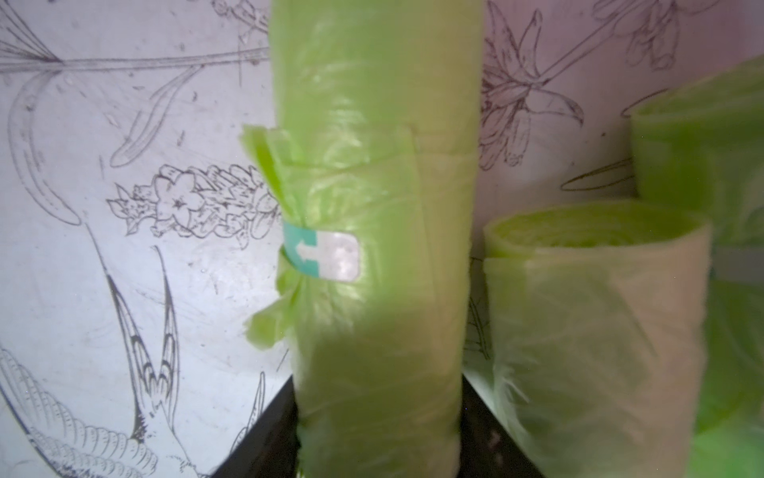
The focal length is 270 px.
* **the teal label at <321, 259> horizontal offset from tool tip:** 1.2 centimetres to the left
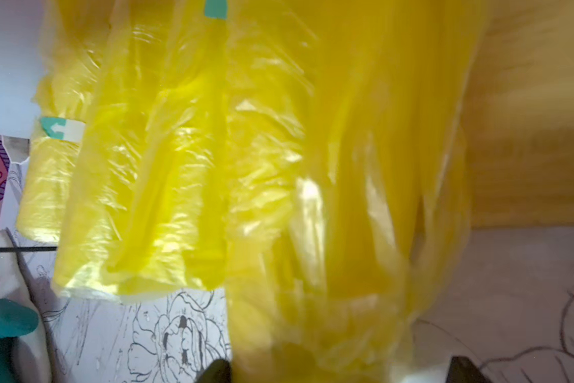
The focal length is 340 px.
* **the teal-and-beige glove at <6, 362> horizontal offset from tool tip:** 26.5 centimetres to the left
